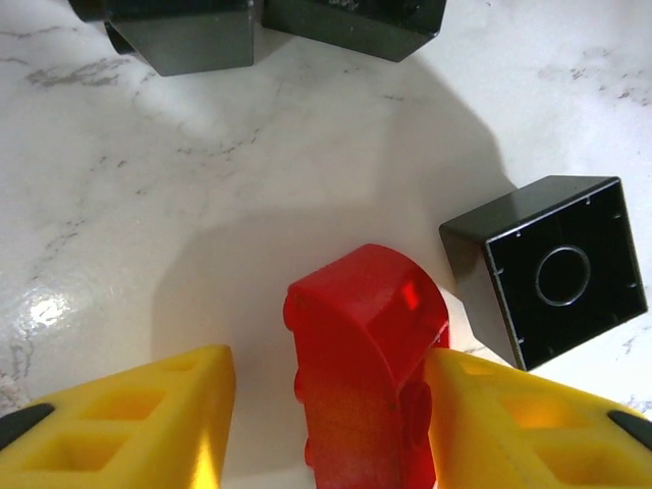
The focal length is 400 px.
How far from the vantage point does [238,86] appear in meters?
0.084

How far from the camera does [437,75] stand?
9.1 centimetres

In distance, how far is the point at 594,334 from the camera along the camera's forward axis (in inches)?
3.31

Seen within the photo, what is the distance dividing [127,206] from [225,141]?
0.082 feet

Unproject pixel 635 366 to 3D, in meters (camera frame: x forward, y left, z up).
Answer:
(0.118, -0.093, -0.037)

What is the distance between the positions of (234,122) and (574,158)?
0.279ft

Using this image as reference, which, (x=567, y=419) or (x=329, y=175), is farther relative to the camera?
(x=329, y=175)

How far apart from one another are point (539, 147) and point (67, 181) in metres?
0.109

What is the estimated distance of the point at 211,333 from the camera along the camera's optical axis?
9.3 cm

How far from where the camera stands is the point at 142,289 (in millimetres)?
88

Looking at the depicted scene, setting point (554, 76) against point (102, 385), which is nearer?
point (102, 385)

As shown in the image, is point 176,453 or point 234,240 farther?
point 234,240

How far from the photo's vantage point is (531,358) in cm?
8.2

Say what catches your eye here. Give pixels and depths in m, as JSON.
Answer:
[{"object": "red brick", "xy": [361, 336], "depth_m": 0.071}, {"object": "marble table", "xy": [254, 183], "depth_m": 0.088}, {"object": "black brick", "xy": [550, 271], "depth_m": 0.081}]

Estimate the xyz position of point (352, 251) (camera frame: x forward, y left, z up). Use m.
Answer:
(0.095, -0.007, -0.002)

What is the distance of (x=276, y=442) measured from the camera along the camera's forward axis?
0.101m

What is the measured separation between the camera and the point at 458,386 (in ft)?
0.235

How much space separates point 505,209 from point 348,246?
1.39 inches
